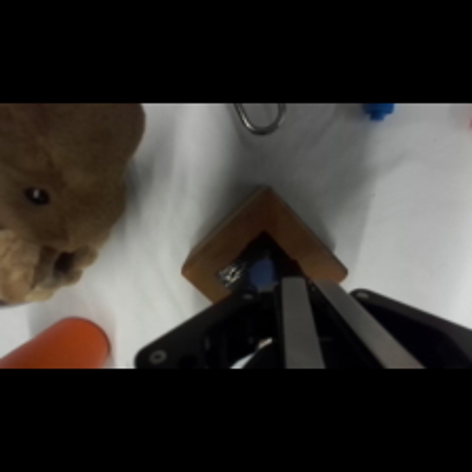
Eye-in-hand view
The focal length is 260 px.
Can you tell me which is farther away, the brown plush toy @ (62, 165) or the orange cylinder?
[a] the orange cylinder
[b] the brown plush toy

[a]

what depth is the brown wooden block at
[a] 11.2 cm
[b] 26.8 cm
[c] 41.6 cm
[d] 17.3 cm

[d]

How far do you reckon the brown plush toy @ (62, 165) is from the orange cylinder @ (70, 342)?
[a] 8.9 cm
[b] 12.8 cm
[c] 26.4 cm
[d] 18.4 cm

[d]

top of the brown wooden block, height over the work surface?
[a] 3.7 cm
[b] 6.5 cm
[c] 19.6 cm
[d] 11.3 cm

[a]

